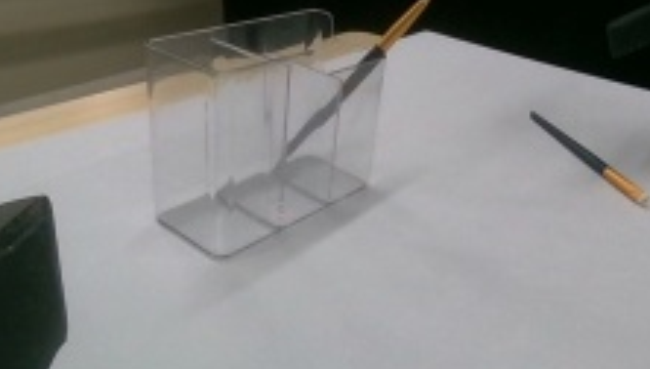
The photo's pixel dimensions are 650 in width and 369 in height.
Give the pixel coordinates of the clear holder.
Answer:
[253,124]

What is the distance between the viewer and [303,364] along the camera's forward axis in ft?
0.865

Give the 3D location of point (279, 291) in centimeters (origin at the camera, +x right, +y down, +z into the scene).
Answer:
(-2.2, 5.1, 30.5)

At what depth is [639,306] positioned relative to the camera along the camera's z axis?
31.9 centimetres

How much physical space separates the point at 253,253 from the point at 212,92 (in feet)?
0.301

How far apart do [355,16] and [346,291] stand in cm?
131.6

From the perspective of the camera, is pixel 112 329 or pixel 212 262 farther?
pixel 212 262

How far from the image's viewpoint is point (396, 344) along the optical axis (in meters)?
0.279

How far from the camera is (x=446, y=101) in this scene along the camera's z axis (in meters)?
0.552

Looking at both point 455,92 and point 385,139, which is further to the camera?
point 455,92

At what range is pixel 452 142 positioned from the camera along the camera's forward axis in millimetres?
478

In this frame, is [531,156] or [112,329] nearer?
[112,329]

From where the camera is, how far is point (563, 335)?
294 mm

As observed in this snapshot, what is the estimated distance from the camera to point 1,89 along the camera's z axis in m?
1.508

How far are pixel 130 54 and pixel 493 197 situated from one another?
1544 millimetres

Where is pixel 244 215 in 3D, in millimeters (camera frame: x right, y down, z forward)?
(-41, 15, 321)

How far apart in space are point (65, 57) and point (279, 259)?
1478mm

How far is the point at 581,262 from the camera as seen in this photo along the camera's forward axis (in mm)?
349
